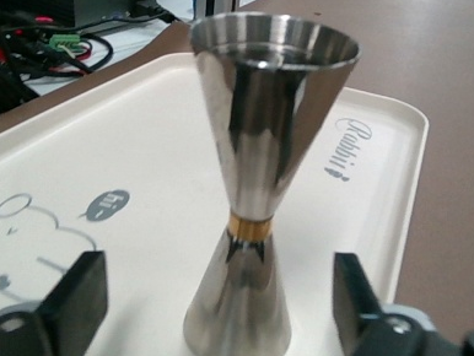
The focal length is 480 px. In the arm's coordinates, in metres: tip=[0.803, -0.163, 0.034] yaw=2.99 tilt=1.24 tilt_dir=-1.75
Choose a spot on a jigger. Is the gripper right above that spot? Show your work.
Jigger: pixel (264, 178)
Going straight down, the gripper lands at: (219, 288)
Error right in the picture ≈ 0.012 m
Error up in the picture ≈ -0.010 m (as if seen from straight overhead; perspective puts the point's pixel above the landing spot)
Picture right, in the arm's axes = (cos(yaw), sin(yaw)) = (cos(2.99), sin(2.99)) = (-0.989, 0.151)
Picture up, in the arm's axes = (-sin(yaw), cos(yaw)) = (-0.151, -0.989)
Move = error right × picture right + error up × picture up = 0.012 × (-0.989, 0.151) + (-0.010) × (-0.151, -0.989) = (-0.010, 0.012) m
Target = tip + move = (0.803, -0.163) + (-0.010, 0.012) = (0.793, -0.151) m
Length of the move = √((-0.010)² + 0.012²) = 0.016 m
Lined up (within 0.02 m)? 0.016 < 0.02, so yes
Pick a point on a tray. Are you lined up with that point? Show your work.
Tray: pixel (369, 139)
Going straight down, the gripper lands at: (219, 288)
Error right in the picture ≈ 0.097 m
Error up in the picture ≈ 0.169 m
Picture right, in the arm's axes = (cos(yaw), sin(yaw)) = (cos(2.99), sin(2.99)) = (-0.989, 0.151)
Picture up, in the arm's axes = (-sin(yaw), cos(yaw)) = (-0.151, -0.989)
Move = error right × picture right + error up × picture up = 0.097 × (-0.989, 0.151) + 0.169 × (-0.151, -0.989) = (-0.121, -0.152) m
Target = tip + move = (0.803, -0.163) + (-0.121, -0.152) = (0.682, -0.315) m
Length of the move = √((-0.121)² + (-0.152)²) = 0.194 m
Lined up (within 0.02 m)? 0.194 ≥ 0.02, so no
